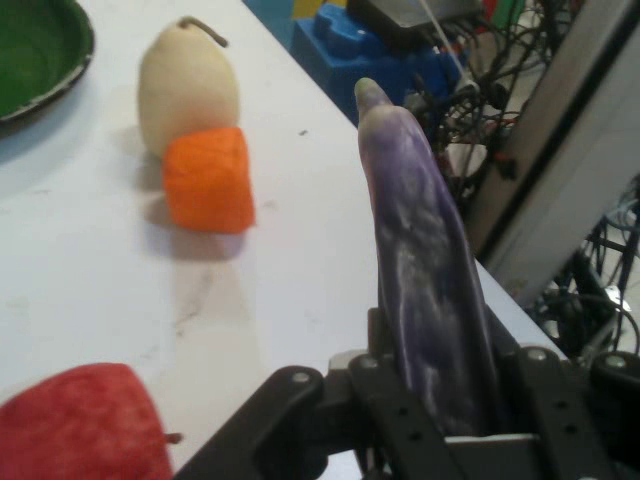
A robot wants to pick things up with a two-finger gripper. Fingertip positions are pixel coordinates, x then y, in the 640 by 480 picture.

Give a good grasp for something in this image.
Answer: [[143, 181], [267, 196]]

